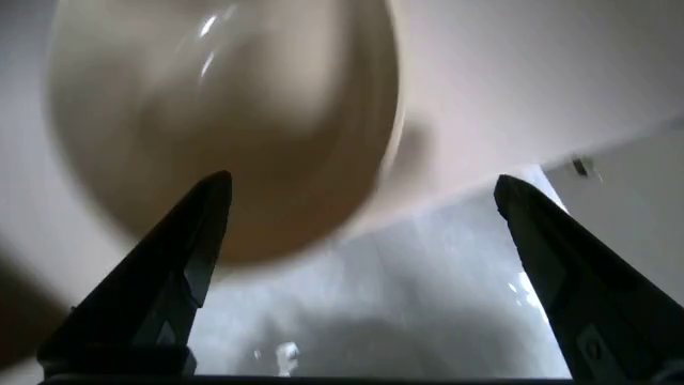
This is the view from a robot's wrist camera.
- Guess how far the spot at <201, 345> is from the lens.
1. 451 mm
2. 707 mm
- 2
